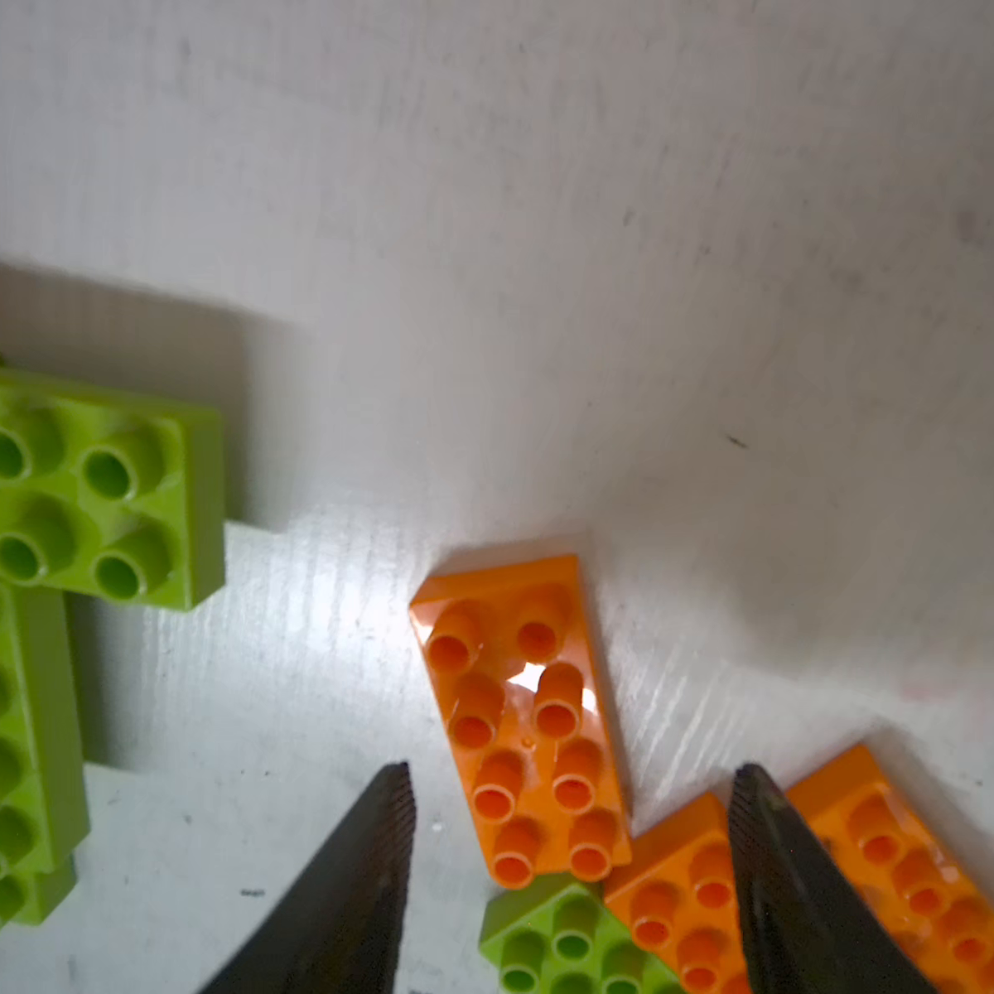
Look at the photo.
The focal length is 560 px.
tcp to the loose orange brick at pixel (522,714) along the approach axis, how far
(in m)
0.017 metres
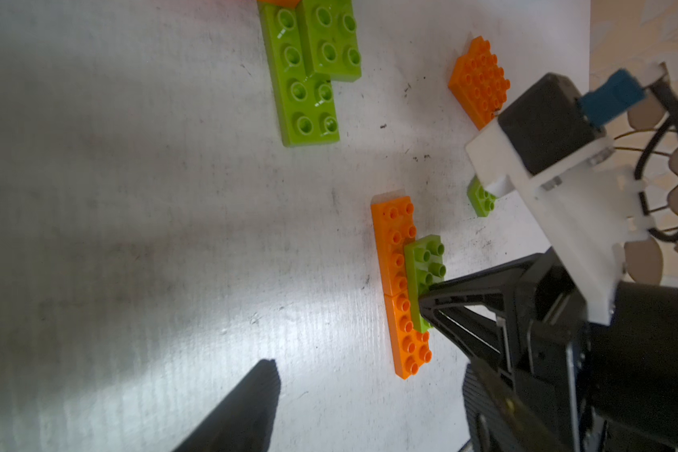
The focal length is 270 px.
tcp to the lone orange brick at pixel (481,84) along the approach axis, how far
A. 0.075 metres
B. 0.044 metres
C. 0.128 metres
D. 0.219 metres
D
